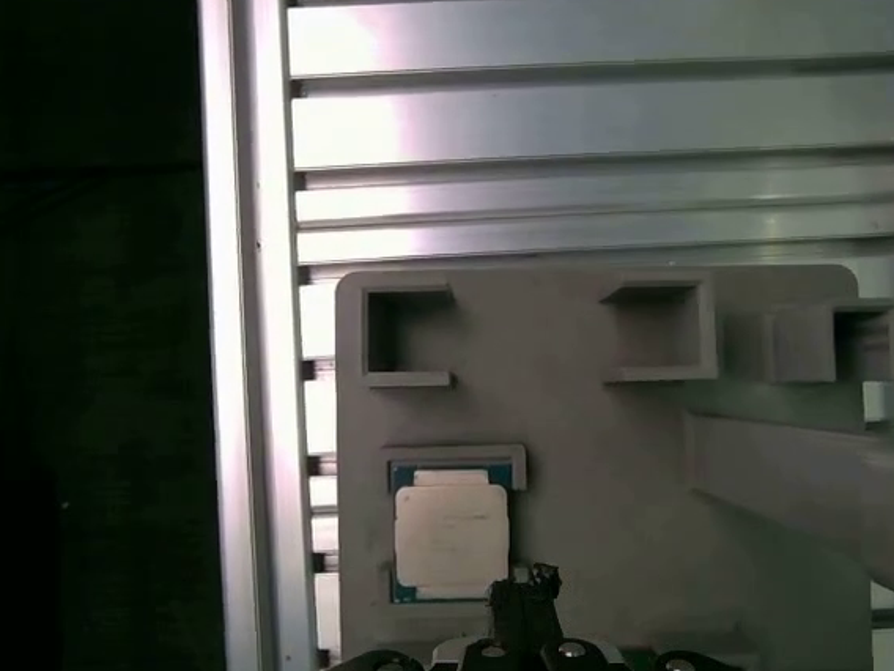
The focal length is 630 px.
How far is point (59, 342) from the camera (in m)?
1.081
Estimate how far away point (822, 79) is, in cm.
26.6
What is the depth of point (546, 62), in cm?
26.4
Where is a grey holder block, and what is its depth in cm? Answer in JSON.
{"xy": [663, 307], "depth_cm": 25.4}
